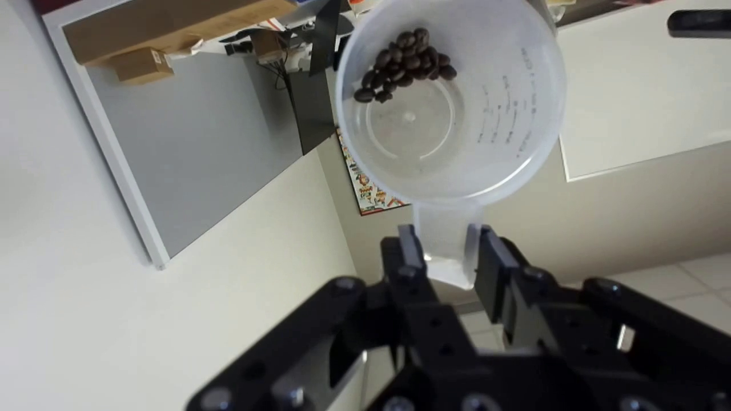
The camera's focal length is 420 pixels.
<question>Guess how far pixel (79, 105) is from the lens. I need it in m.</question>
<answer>around 0.91 m</answer>
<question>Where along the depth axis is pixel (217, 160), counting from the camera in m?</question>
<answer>around 1.30 m</answer>
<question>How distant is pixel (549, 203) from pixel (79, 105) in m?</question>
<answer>around 2.89 m</answer>
